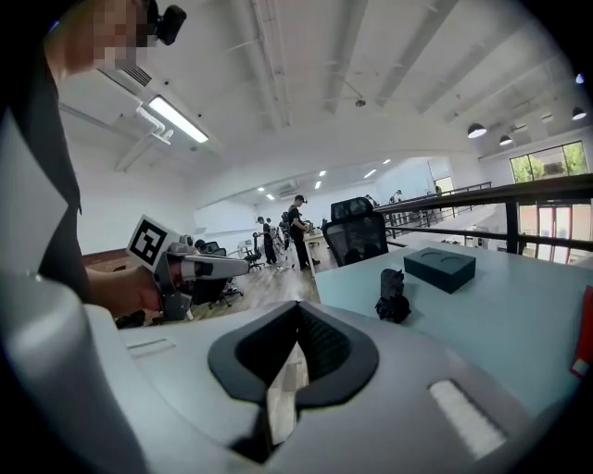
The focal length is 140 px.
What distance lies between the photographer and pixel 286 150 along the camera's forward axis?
9.491ft

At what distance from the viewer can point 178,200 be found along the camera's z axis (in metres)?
2.632

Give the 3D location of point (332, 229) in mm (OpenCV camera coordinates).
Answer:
(252, -30, 1065)

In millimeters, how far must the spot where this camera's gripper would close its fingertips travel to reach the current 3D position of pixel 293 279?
2773

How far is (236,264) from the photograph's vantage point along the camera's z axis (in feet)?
0.703

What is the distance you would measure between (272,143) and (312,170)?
1.163 metres

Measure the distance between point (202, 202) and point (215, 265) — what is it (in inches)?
148.62

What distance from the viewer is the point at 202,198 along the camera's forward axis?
3043 mm

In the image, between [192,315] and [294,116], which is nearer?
[192,315]

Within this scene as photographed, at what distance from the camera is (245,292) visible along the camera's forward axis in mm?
2503

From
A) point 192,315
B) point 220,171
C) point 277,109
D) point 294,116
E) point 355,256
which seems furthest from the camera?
point 220,171

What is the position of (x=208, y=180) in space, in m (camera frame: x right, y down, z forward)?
(-2.275, -1.328, 3.001)

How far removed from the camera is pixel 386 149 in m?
2.858

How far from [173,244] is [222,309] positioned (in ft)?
7.793

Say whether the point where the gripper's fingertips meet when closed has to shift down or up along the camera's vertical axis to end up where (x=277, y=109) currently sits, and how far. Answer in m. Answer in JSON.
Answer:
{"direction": "up", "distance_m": 2.503}

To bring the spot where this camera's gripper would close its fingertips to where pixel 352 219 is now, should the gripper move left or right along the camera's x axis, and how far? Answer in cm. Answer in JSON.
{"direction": "right", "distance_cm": 42.3}

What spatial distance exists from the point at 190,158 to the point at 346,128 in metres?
3.890

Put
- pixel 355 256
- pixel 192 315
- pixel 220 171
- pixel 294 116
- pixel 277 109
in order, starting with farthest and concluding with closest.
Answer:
1. pixel 220 171
2. pixel 294 116
3. pixel 277 109
4. pixel 192 315
5. pixel 355 256

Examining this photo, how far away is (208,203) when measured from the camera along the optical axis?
119.90 inches

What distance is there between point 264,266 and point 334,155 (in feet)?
11.994

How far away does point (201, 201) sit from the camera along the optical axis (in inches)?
120.09

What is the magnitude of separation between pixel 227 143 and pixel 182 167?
1.325 metres

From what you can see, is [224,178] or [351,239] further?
[224,178]

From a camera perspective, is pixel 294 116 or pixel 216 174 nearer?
pixel 294 116

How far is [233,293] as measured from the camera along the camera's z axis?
97.72 inches

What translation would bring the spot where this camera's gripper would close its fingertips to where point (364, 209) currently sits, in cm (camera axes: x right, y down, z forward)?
(52.8, -24.1, 94.5)

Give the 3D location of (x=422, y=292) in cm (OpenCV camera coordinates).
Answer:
(39.3, 19.1, 34.2)
